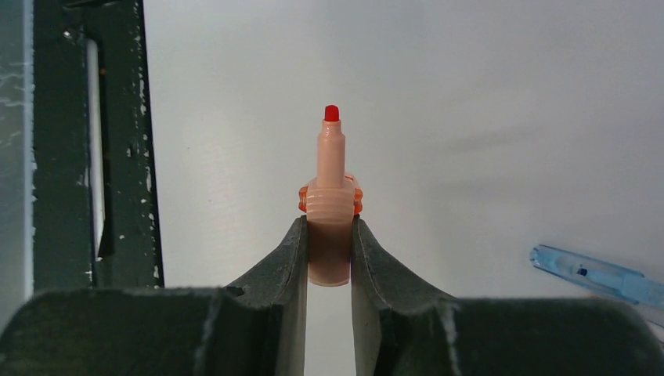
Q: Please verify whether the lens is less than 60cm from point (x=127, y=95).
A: Yes.
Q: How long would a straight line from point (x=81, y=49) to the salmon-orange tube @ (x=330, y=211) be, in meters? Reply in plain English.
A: The segment joining point (x=81, y=49) and the salmon-orange tube @ (x=330, y=211) has a length of 0.382m.
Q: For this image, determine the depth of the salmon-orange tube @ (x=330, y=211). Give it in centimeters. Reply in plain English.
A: The salmon-orange tube @ (x=330, y=211) appears at a camera distance of 13.1cm.
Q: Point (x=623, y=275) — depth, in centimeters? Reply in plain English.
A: From the lens, point (x=623, y=275) is about 26.7cm away.
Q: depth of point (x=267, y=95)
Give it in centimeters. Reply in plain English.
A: Point (x=267, y=95) appears at a camera distance of 33.2cm.
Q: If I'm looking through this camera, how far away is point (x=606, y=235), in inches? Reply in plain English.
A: Measured from the camera, point (x=606, y=235) is 11.1in away.
